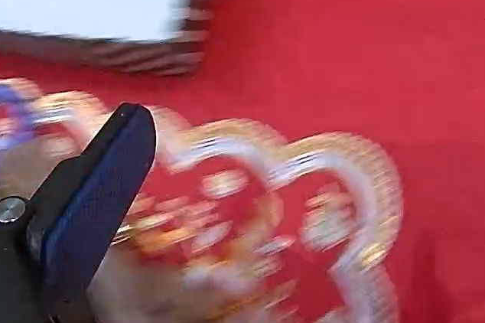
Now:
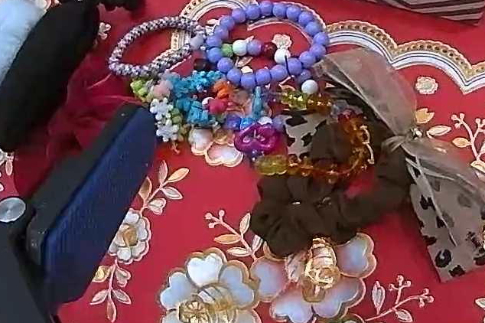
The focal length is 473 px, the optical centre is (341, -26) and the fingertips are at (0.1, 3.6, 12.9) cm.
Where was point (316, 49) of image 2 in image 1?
[22, 134]
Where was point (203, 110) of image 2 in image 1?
out of view
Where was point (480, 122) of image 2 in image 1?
[201, 207]
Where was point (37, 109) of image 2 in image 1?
out of view
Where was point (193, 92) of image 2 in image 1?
out of view
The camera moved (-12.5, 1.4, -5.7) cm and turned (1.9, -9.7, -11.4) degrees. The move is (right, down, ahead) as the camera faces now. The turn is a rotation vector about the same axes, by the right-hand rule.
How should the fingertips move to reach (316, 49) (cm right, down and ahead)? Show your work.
Same point in image 1: (22, 134)
Lens distortion: too large to triangulate
Depth ~ 26.5 cm
Right of the camera = (x - centre x) * depth / focal length = (316 - 341) * 26.5 / 473 = -1.4 cm
Down from the camera = (y - centre y) * depth / focal length = (49 - (-26)) * 26.5 / 473 = 4.2 cm
From the fingertips = (right, down, depth) - fingertips = (-1.4, 4.2, 26.5) - (0.1, 3.6, 12.9) = (-1.5, 0.6, 13.6) cm
Between the fingers? no
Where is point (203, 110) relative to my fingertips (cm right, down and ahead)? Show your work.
Same point in image 1: out of view, so can't triangulate
Depth ~ 24.2 cm
Right of the camera ~ -7.5 cm
Down from the camera ~ 7.4 cm
From the fingertips = (right, down, depth) - fingertips = (-7.5, 7.4, 24.2) - (0.1, 3.6, 12.9) = (-7.6, 3.8, 11.3) cm
Between the fingers? no
